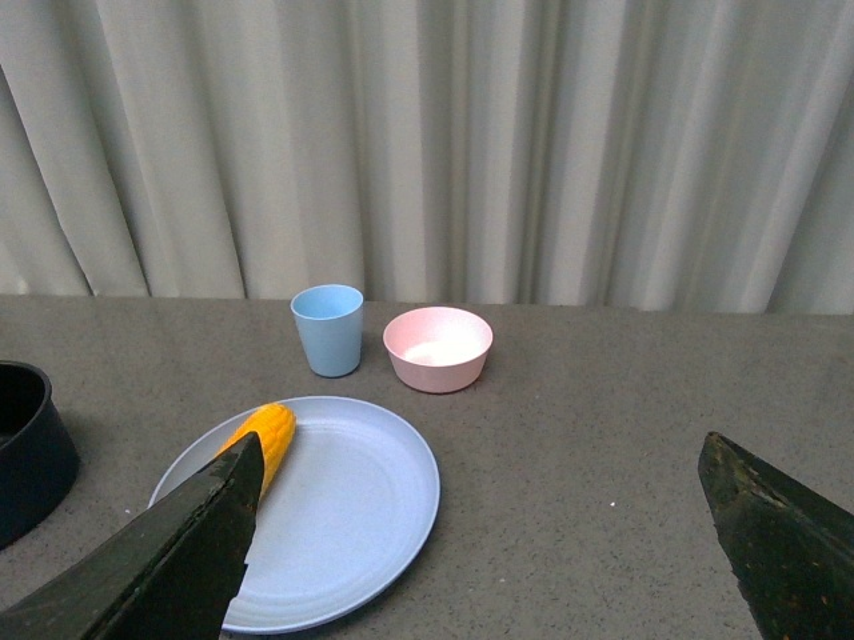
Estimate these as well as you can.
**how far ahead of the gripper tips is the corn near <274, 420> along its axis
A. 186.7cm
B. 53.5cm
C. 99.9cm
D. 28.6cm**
D

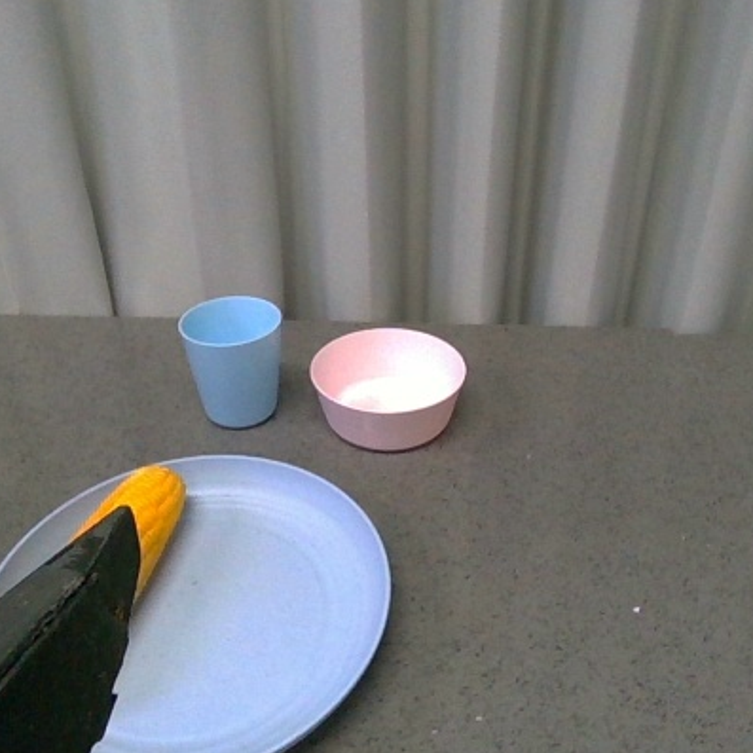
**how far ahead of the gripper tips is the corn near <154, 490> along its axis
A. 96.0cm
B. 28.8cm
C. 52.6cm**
B

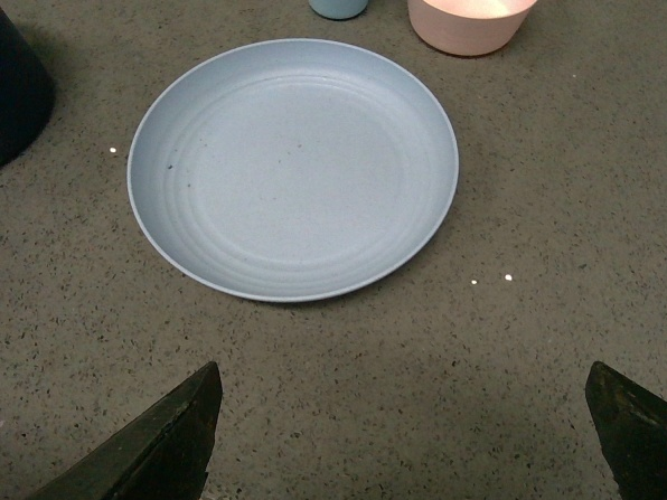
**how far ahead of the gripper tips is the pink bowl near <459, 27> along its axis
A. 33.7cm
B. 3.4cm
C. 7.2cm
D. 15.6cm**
A

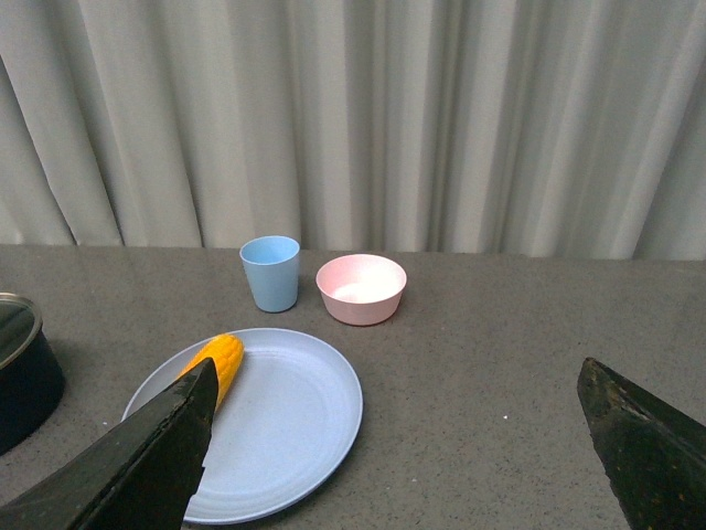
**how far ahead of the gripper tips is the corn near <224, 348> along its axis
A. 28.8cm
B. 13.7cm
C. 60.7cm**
A

